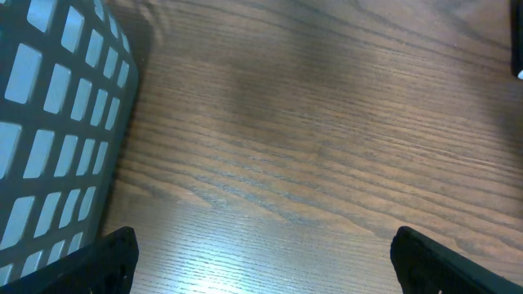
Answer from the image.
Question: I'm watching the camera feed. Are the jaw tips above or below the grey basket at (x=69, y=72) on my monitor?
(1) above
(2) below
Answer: 2

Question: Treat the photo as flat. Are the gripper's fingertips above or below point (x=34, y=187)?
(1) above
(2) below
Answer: 2

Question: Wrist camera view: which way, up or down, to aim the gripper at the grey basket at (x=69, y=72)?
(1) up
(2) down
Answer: 1

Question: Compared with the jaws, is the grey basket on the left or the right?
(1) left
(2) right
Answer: 1

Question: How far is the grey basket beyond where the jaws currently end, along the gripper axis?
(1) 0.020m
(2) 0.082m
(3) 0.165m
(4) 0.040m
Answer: 2

